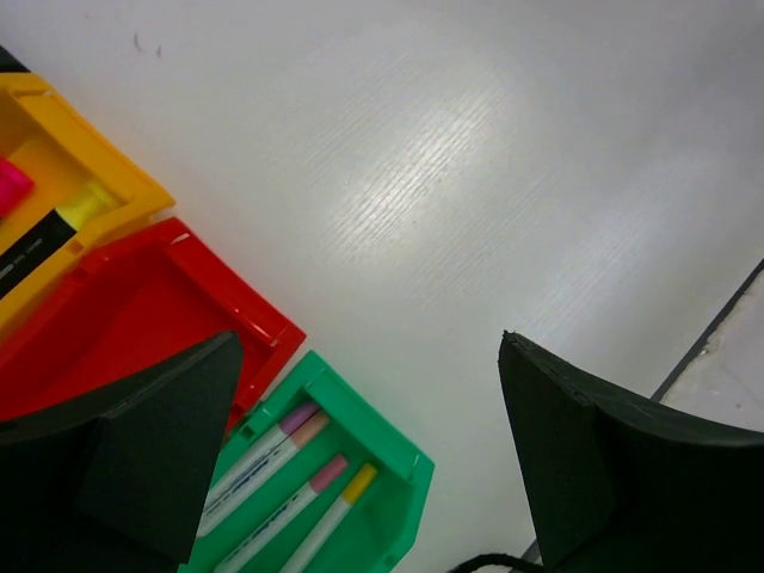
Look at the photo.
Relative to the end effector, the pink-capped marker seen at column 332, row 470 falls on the left.
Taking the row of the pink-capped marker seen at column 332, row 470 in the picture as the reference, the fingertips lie above it.
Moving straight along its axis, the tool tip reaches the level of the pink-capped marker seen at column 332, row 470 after 3.2 centimetres.
